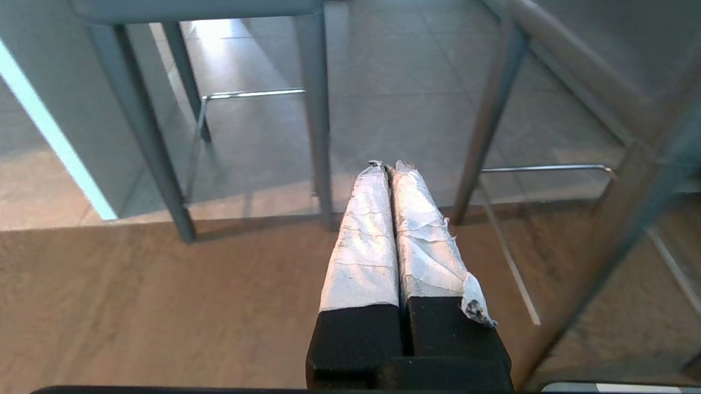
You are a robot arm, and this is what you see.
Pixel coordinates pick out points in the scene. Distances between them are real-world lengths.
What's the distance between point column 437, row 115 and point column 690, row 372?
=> Straight line: 96.2 centimeters.
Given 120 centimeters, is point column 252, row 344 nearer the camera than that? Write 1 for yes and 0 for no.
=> 1
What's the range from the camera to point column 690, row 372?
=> It's 70.5 centimeters away.
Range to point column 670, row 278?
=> About 86.2 centimeters from the camera.
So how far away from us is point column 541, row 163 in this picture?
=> 115.8 centimeters from the camera.
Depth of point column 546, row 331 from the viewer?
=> 56.3 centimeters, roughly.
